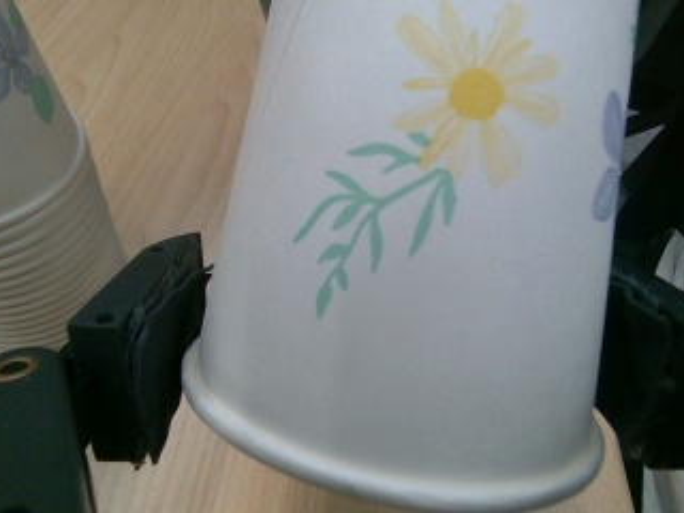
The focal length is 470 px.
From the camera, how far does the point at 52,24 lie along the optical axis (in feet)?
1.165

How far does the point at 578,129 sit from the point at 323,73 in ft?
0.116

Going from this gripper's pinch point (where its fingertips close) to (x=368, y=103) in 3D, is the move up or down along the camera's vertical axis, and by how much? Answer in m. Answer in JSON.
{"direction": "up", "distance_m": 0.023}

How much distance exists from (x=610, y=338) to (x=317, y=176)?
2.49 inches

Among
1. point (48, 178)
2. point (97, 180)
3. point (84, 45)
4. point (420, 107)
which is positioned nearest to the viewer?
point (420, 107)

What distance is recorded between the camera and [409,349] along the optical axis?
0.205 feet

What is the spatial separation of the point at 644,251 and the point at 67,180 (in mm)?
358

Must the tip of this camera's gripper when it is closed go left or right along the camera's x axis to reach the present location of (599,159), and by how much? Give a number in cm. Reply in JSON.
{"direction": "right", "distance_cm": 3.0}

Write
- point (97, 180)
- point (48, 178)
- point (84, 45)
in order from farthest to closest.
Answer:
1. point (84, 45)
2. point (97, 180)
3. point (48, 178)

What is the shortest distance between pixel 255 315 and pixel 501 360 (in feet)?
0.116

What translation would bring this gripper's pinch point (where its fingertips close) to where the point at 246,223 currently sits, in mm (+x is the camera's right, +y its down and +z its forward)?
(-20, -7, -41)

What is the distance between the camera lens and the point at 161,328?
0.076 m

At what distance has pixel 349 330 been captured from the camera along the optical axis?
0.064m

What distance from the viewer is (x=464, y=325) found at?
0.204 ft

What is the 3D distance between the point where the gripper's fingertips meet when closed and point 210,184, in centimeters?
19.6

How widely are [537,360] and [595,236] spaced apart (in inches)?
0.78

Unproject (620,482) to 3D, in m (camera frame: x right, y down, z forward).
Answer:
(0.127, 0.103, 0.215)

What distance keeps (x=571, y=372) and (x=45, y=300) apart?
175 millimetres

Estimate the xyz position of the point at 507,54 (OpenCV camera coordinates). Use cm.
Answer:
(2.1, -2.6, 6.1)

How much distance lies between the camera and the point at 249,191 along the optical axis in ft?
0.235

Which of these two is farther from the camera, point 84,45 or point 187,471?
point 84,45

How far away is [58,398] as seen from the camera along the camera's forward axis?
0.059 meters

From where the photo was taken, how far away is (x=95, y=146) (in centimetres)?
28.5

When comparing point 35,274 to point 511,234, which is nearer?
point 511,234

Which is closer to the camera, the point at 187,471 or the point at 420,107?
the point at 420,107

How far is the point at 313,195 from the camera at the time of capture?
0.065 metres

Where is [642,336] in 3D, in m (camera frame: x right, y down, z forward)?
(0.050, 0.013, 0.079)
